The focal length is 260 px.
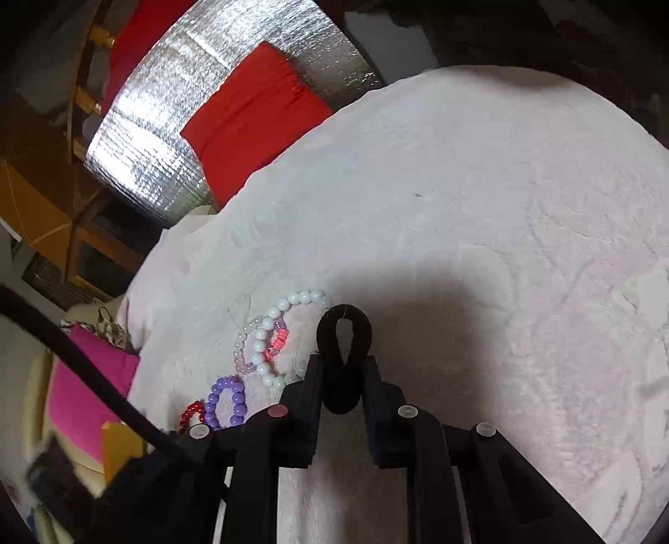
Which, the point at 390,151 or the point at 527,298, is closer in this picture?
the point at 527,298

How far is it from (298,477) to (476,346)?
12.5 cm

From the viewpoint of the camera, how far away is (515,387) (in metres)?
0.089

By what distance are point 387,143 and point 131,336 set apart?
823 millimetres

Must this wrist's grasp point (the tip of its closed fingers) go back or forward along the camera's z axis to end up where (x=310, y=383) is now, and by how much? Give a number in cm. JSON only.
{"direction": "back", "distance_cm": 3.1}

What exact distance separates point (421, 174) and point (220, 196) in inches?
24.50

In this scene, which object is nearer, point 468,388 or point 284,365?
point 468,388

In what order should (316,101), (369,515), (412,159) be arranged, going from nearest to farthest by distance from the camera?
(369,515)
(412,159)
(316,101)

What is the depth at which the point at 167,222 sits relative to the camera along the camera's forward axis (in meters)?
0.902

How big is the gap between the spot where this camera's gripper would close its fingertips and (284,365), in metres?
0.060

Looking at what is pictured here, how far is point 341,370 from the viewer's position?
11.6 cm

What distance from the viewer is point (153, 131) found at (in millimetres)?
585

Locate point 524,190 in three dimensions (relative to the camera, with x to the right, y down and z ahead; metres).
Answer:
(0.119, -0.067, 0.122)

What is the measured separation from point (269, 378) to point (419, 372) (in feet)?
0.348

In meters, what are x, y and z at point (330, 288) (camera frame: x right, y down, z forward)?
(-0.006, -0.005, 0.182)

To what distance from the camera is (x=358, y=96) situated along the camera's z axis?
64.5 centimetres

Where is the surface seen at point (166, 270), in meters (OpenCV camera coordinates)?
(-0.418, -0.060, 0.525)

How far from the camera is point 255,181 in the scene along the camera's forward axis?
1.441ft

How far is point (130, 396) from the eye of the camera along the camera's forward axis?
0.455 metres

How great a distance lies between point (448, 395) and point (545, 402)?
0.048 m

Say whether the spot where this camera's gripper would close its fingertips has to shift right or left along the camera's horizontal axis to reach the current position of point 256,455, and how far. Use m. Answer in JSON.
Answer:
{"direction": "left", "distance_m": 0.023}

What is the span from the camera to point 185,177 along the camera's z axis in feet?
2.541

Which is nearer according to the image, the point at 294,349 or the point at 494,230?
the point at 494,230

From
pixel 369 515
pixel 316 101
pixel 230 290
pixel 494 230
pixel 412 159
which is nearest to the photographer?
pixel 369 515

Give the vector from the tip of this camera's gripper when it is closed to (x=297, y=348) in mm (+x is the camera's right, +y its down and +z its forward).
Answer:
(-29, 0, 45)

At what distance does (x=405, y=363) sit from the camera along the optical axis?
127 millimetres

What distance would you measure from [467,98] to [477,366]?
0.928 feet
